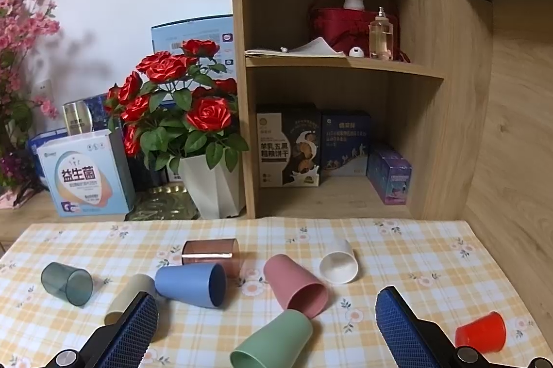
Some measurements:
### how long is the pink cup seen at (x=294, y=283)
0.118 m.

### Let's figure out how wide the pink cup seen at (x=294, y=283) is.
0.066 m.

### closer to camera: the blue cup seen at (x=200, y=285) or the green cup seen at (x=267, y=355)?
The green cup.

